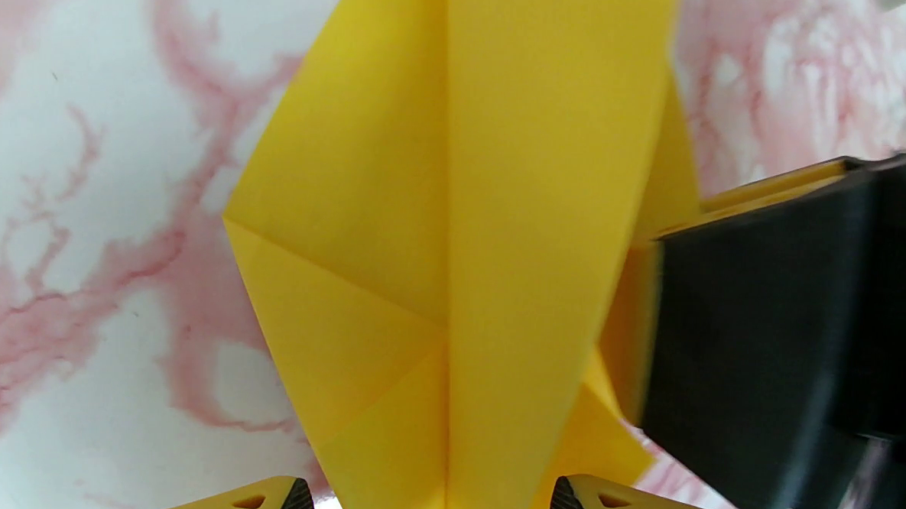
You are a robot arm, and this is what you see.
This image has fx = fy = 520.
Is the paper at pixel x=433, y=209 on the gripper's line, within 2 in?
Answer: Yes.
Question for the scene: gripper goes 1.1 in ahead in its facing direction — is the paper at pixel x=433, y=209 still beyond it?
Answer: Yes.
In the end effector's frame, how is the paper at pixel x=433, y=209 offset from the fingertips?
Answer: Right: 0.3 in; up: 1.5 in; forward: 1.6 in.
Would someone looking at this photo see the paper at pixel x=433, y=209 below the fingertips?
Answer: No.
